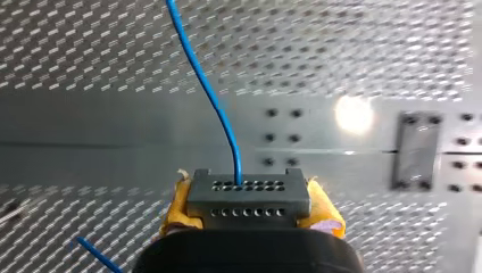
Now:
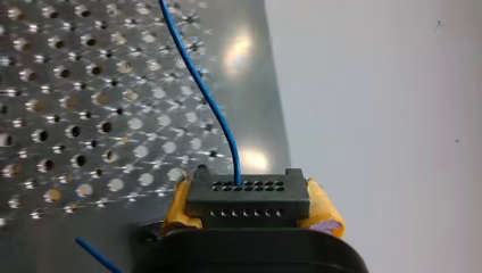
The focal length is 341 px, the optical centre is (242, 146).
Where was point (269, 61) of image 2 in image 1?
out of view
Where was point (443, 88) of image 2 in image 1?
out of view
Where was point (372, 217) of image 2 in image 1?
out of view
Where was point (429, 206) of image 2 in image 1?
out of view
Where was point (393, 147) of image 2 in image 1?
out of view
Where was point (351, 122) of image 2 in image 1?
out of view
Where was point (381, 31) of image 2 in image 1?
out of view
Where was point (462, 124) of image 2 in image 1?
out of view
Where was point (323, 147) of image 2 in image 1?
out of view
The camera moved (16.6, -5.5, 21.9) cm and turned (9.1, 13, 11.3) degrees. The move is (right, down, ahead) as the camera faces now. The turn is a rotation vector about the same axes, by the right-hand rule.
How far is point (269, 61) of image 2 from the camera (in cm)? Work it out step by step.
Same point in image 1: out of view, so can't triangulate
Depth ~ 27.0 cm
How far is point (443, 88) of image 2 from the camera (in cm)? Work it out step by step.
Same point in image 1: out of view, so can't triangulate
Depth ~ 31.8 cm
